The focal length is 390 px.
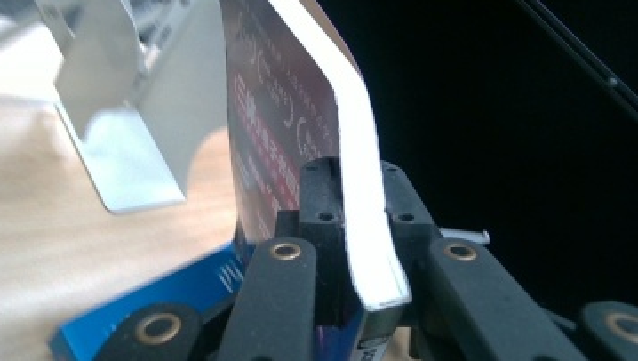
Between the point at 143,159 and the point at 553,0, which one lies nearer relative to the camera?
the point at 143,159

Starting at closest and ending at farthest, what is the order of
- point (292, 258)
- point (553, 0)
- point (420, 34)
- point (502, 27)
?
point (292, 258) < point (553, 0) < point (502, 27) < point (420, 34)

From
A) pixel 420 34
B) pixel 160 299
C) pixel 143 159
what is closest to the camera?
pixel 160 299

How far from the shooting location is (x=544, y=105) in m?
1.074

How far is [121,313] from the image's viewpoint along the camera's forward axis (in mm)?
256

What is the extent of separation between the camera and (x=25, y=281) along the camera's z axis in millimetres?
268

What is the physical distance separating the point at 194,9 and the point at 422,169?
1.058m

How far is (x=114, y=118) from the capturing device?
0.409 m

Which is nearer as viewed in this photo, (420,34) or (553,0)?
(553,0)

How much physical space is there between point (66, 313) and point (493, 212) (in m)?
1.177

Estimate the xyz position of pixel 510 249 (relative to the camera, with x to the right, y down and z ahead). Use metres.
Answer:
(0.586, 0.212, 1.197)

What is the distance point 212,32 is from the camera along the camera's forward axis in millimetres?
371

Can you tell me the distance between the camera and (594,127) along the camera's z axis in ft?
3.339

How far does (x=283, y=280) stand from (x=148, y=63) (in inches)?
16.21

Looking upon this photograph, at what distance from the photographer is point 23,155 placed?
0.320m

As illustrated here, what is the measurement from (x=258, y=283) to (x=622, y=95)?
1.206 m

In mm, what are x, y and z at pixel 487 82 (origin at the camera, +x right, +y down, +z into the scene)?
(500, -291, 1147)

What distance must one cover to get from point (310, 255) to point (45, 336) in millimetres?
279

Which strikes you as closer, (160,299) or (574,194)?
(160,299)

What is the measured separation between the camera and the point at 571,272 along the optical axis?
3.660 feet

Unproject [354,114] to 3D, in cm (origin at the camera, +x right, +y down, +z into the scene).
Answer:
(0.9, -1.7, 9.9)

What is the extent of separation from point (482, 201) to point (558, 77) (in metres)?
0.410

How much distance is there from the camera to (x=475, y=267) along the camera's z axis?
68 millimetres
